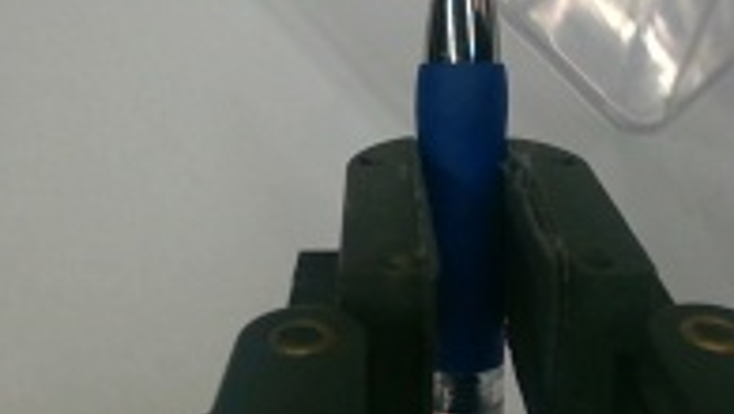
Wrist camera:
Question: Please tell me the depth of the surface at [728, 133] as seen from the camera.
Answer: The distance from the camera to the surface at [728, 133] comes out to 18.2 cm.

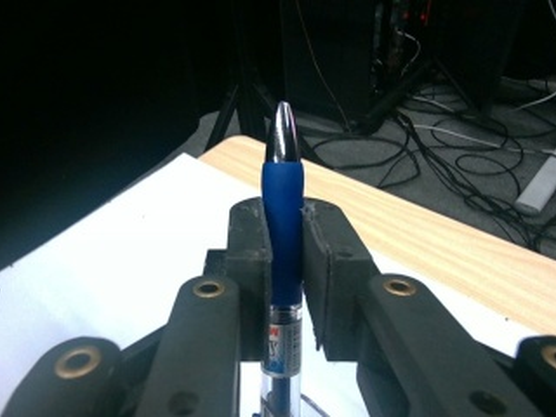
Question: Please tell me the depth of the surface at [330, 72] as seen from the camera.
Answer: The distance from the camera to the surface at [330, 72] comes out to 156.6 cm.

